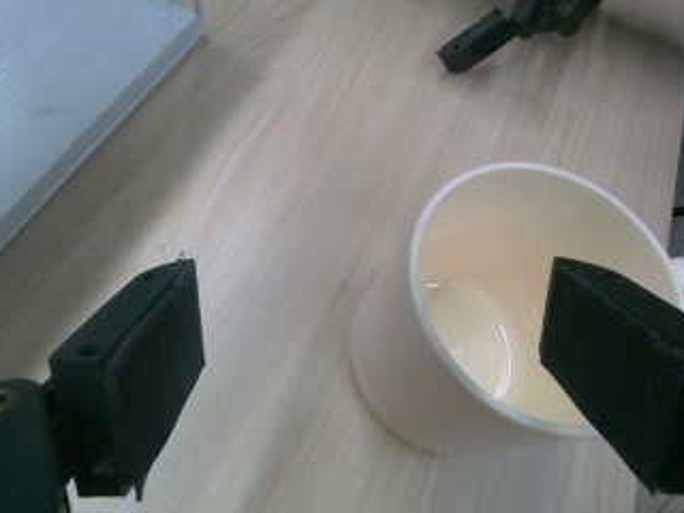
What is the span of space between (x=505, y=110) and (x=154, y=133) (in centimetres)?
20.4

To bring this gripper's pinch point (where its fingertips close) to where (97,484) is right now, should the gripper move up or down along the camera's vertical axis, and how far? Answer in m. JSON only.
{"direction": "down", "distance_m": 0.025}

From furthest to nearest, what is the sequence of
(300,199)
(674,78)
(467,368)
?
(674,78), (300,199), (467,368)

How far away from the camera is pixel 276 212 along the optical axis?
0.749 feet

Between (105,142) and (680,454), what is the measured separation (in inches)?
9.70

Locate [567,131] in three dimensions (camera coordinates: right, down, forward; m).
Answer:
(0.138, -0.076, 0.287)

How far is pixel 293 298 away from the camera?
212mm

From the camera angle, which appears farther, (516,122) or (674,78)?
(674,78)

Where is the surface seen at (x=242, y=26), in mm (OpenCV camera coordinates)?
(-60, -138, 276)

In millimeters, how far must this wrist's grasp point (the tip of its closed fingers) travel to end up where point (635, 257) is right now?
92

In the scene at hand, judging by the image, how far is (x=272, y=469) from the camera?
0.181 meters

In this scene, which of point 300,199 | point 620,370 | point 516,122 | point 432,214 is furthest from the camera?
point 516,122

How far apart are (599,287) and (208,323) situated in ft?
0.514

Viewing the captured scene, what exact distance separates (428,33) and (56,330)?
0.273 m

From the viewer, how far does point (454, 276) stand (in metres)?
0.217

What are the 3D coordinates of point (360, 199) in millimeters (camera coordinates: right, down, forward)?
(9, -29, 240)

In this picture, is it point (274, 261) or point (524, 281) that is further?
point (274, 261)

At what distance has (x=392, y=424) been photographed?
0.181m

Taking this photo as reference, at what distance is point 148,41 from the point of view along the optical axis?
24.0 centimetres

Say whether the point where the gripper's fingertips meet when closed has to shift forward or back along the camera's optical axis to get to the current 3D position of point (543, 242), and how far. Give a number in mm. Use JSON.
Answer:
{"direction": "forward", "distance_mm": 59}

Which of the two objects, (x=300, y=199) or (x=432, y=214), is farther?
(x=300, y=199)

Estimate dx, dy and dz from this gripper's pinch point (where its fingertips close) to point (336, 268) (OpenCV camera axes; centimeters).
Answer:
(-0.9, -0.2, 10.8)

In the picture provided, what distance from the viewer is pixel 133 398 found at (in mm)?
69

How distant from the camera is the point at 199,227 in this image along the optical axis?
218 mm

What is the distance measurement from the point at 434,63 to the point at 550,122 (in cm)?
8.0

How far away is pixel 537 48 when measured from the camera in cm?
31.5

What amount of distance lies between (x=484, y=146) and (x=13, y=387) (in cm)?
25.7
